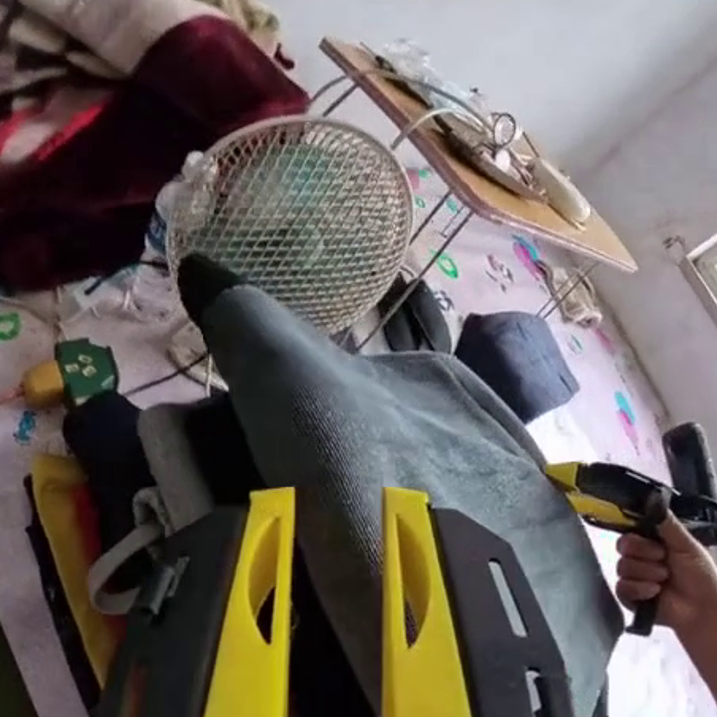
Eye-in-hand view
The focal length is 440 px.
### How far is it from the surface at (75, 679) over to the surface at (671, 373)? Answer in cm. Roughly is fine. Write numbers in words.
two hundred forty-two centimetres

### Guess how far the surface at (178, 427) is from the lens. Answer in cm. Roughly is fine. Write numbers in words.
twenty-eight centimetres

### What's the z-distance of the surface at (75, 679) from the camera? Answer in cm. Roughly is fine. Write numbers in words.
thirty centimetres

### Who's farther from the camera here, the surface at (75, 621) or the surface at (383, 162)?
the surface at (383, 162)

